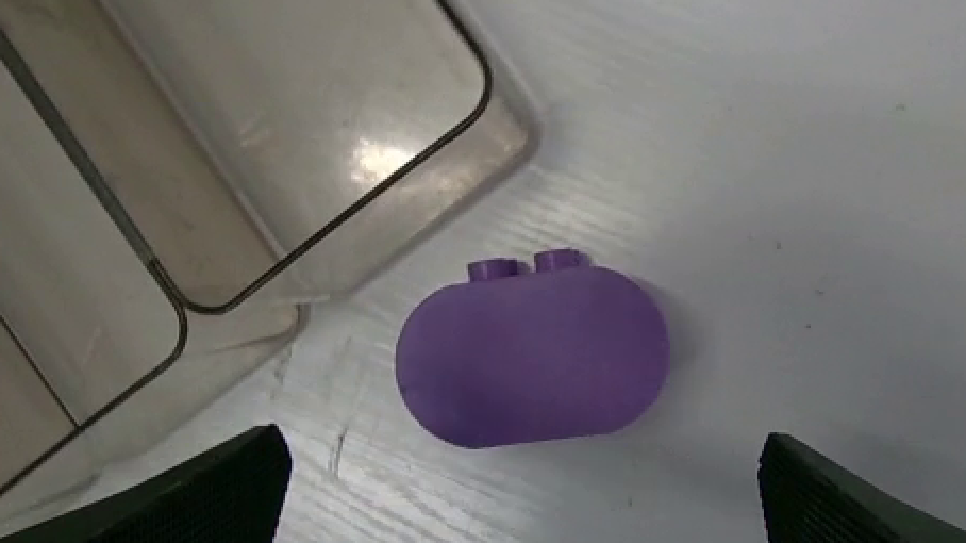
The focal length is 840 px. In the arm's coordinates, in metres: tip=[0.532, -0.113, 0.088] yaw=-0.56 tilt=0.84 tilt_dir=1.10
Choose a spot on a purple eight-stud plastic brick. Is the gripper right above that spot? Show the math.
Purple eight-stud plastic brick: at (509, 356)
Going straight down, the gripper lands at: (545, 416)
Error right in the image ≈ -0.008 m
Error up in the image ≈ 0.014 m
Image right, in the arm's axes = (cos(yaw), sin(yaw)) = (cos(-0.56), sin(-0.56)) = (0.847, -0.531)
Image up, in the arm's axes = (-sin(yaw), cos(yaw)) = (0.531, 0.847)
Move = error right × image right + error up × image up = -0.008 × (0.847, -0.531) + 0.014 × (0.531, 0.847) = (0.001, 0.016) m
Target = tip + move = (0.532, -0.113) + (0.001, 0.016) = (0.533, -0.097) m
Distance to move = √(0.001² + 0.016²) = 0.016 m
Lined up (within 0.02 m)? 0.016 < 0.02, so yes
